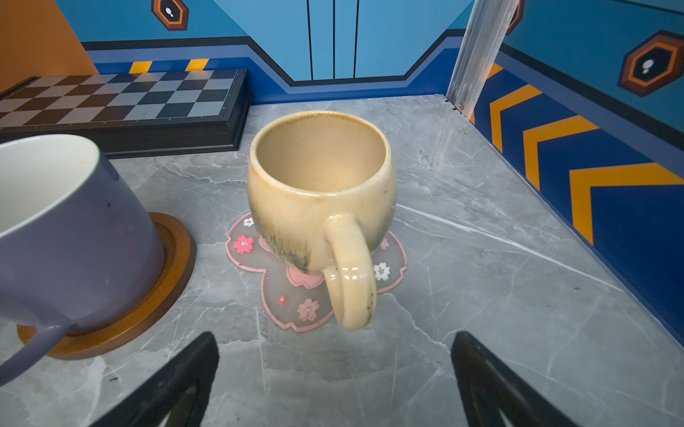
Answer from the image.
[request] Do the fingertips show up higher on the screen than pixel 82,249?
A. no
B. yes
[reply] A
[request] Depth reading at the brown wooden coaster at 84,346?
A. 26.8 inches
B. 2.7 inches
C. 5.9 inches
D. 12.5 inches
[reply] C
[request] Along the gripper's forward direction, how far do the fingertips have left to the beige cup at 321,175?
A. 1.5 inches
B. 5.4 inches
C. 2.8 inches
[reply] B
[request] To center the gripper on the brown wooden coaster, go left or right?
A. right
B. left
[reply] B
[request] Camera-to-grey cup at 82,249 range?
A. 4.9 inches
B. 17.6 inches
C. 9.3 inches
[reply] A
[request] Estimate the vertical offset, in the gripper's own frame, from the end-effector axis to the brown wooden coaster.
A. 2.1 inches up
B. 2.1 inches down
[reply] B
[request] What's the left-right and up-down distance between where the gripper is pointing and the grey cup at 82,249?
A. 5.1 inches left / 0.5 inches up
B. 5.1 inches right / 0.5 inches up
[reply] A
